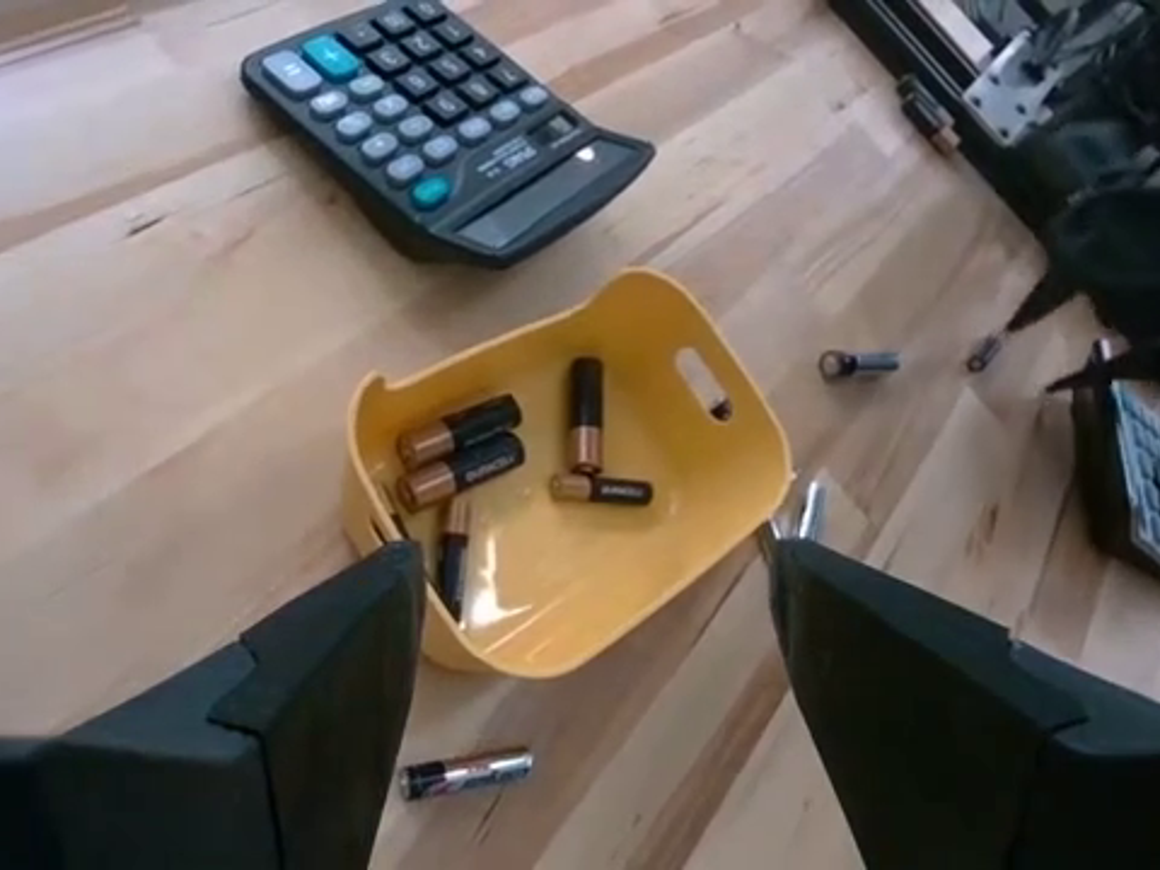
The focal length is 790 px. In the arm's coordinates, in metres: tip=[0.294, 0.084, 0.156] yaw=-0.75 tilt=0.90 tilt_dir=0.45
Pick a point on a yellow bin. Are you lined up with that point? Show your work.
Yellow bin: at (738, 491)
Spot straight below the gripper: (348, 724)
Offset right in the image ≈ 0.130 m
Offset up in the image ≈ 0.086 m
Image right, in the arm's axes = (cos(yaw), sin(yaw)) = (cos(-0.75), sin(-0.75)) = (0.732, -0.682)
Image up, in the arm's axes = (-sin(yaw), cos(yaw)) = (0.682, 0.732)
Move = offset right * image right + offset up * image up = 0.130 * (0.732, -0.682) + 0.086 * (0.682, 0.732) = (0.154, -0.026) m
Goal = tip + move = (0.294, 0.084) + (0.154, -0.026) = (0.448, 0.058) m
Distance to move = sqrt(0.154^2 + (-0.026)^2) = 0.156 m
Lined up (within 0.02 m)? 0.156 >= 0.02, so no
